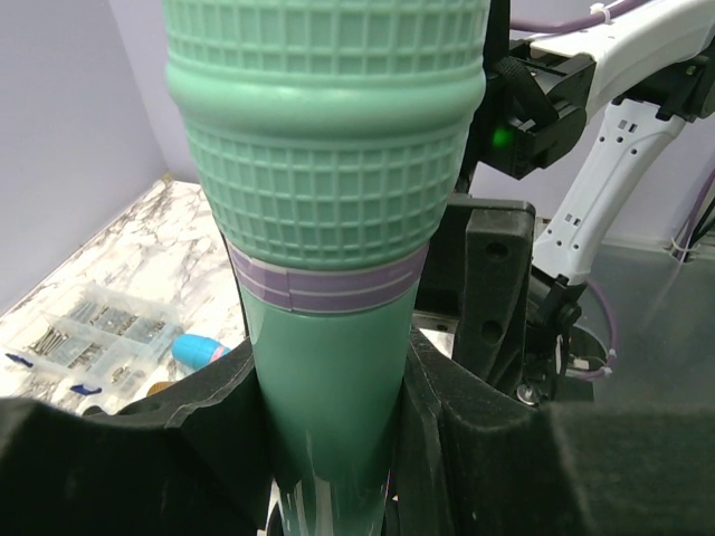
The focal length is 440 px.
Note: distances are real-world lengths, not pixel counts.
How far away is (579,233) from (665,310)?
30.2cm

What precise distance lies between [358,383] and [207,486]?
31 mm

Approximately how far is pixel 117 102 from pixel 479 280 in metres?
0.901

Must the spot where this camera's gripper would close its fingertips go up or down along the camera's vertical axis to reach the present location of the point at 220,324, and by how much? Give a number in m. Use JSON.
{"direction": "down", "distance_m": 0.058}

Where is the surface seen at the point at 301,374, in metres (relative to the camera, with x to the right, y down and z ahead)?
(-0.011, 0.019, 0.081)

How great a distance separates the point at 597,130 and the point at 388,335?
0.759m

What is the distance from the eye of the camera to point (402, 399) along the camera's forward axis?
0.097 metres

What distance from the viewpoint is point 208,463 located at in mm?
65

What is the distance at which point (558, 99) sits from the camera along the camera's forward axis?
26.1cm

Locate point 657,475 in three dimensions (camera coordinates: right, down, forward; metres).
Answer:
(0.021, 0.014, 0.031)

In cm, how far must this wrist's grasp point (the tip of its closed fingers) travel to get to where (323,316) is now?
7.9

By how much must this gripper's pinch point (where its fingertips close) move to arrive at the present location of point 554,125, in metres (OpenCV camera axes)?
(0.120, -0.105, 0.104)

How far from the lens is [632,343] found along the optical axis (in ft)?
2.005

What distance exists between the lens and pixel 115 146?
84.0 centimetres

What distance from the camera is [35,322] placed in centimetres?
63.2

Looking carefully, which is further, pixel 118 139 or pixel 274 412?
pixel 118 139

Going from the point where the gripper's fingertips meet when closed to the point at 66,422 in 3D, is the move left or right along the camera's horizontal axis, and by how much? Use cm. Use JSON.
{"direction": "left", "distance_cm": 2.0}

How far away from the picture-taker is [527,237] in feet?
0.480

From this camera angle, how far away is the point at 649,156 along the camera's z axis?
1.382ft

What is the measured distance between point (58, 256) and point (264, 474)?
83.6 cm

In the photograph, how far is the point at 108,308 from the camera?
67.4 cm

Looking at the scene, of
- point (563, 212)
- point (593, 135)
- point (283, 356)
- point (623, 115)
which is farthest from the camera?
point (593, 135)

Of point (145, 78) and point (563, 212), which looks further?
point (145, 78)

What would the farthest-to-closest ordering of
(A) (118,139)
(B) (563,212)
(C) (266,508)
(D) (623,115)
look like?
(A) (118,139) → (B) (563,212) → (D) (623,115) → (C) (266,508)

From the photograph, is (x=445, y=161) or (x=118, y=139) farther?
(x=118, y=139)

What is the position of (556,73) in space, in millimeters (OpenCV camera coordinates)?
(119, -122, 263)

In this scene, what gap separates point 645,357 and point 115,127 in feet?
3.203
